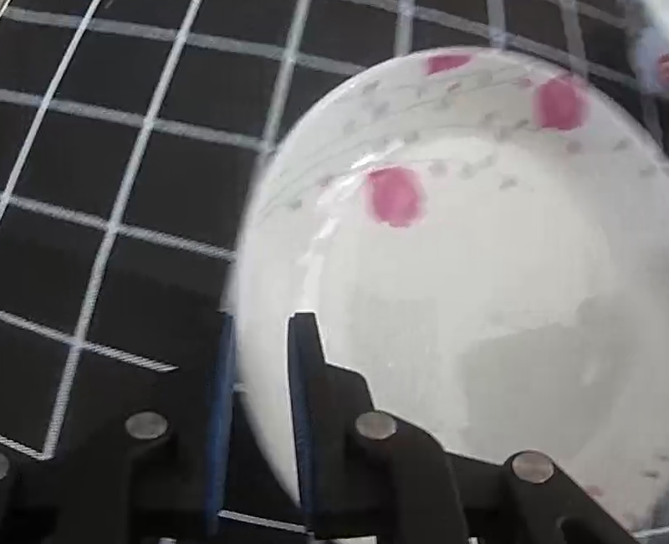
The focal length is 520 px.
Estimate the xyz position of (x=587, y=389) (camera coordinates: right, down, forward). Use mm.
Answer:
(90, 44, 164)

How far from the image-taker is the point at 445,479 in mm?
69

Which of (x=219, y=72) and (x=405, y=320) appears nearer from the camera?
(x=405, y=320)

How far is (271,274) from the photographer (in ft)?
0.46

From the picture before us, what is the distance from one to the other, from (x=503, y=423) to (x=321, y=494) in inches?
4.48

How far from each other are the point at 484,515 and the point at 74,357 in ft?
0.50

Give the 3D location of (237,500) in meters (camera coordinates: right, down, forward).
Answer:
(-0.031, 0.082, 0.168)

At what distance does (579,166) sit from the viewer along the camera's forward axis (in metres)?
0.17

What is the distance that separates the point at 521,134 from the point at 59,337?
0.19 m

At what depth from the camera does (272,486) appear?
17.1 cm

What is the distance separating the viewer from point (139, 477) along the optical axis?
6.9cm

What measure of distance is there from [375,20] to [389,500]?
0.717ft

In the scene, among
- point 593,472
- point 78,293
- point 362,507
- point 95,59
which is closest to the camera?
point 362,507

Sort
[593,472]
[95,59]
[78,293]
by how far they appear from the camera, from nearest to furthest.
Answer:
[593,472] < [78,293] < [95,59]

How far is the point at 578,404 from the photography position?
0.16 metres

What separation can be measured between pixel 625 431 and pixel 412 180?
122mm

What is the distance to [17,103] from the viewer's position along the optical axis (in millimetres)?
186

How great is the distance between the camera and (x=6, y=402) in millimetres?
160

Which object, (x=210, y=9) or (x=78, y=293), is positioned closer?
(x=78, y=293)

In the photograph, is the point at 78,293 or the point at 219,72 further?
the point at 219,72

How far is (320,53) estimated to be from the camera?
0.22 metres

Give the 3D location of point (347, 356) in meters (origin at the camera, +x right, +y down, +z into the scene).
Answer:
(0.005, 0.027, 0.165)

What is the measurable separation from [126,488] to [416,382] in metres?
0.12
